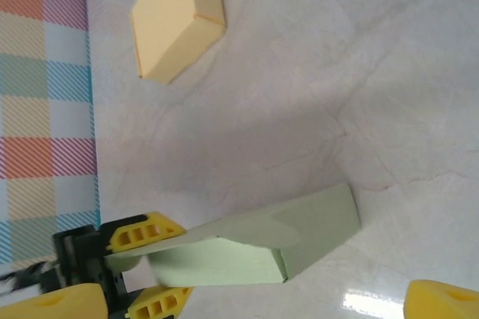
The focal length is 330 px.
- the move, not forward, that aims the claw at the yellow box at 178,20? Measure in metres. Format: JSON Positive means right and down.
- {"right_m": -0.082, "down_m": -0.065}
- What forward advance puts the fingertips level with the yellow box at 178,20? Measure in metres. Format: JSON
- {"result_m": 0.343}
